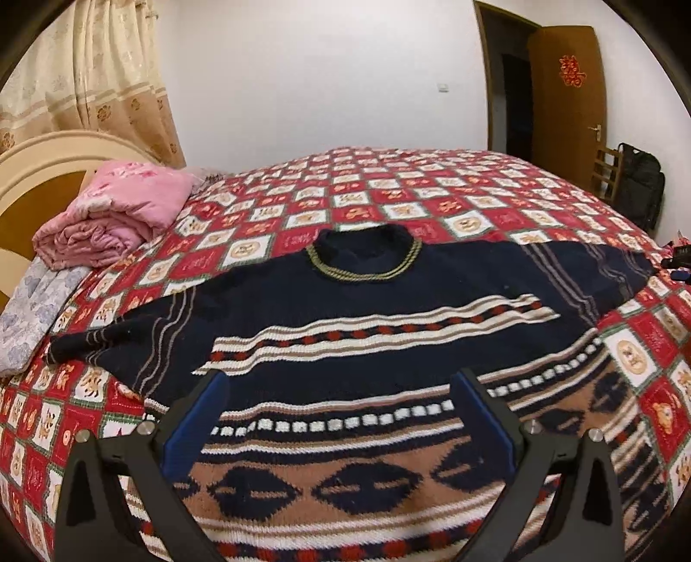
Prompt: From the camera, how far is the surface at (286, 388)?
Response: 199 mm

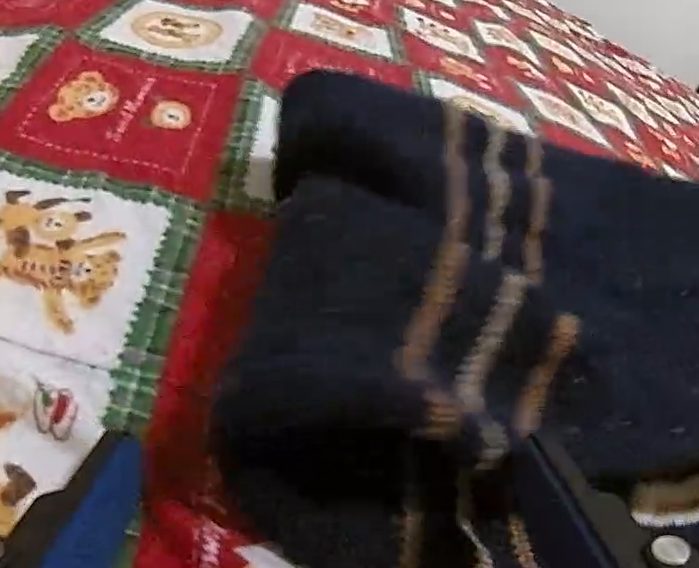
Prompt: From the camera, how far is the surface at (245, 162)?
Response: 213 mm

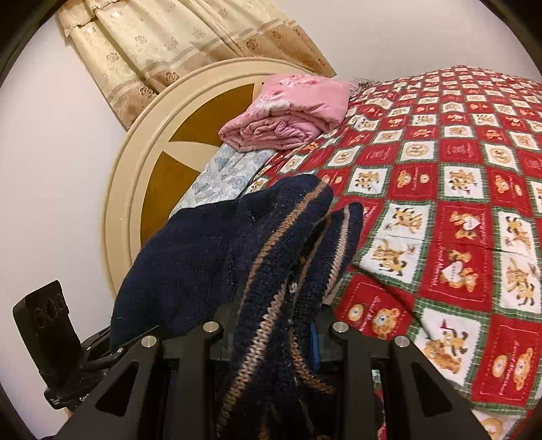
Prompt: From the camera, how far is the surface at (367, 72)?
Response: 1183 mm

